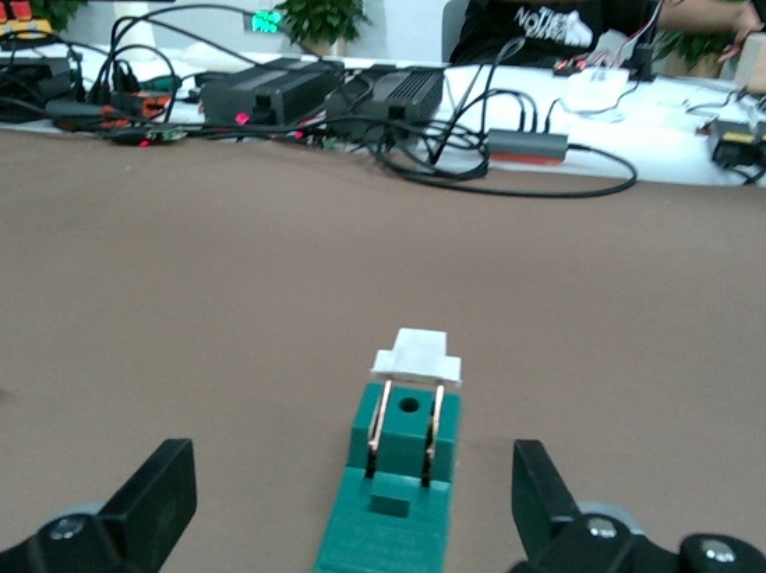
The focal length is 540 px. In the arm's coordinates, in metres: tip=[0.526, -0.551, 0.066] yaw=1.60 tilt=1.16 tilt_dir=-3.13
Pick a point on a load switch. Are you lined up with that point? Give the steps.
Load switch: pixel (398, 491)
Going straight down, the gripper lands at: (366, 556)
Offset right in the image ≈ 0.011 m
Offset up in the image ≈ 0.021 m
Image right, in the arm's axes = (cos(yaw), sin(yaw)) = (cos(1.60), sin(1.60)) = (-0.029, 1.000)
Image up, in the arm's axes = (-sin(yaw), cos(yaw)) = (-1.000, -0.029)
Move = offset right × image right + offset up × image up = 0.011 × (-0.029, 1.000) + 0.021 × (-1.000, -0.029) = (-0.021, 0.010) m
New position = tip + move = (0.526, -0.551) + (-0.021, 0.010) = (0.505, -0.541) m
Length of the move = √((-0.021)² + 0.010²) = 0.023 m
Lined up (within 0.02 m)? 0.023 ≥ 0.02, so no
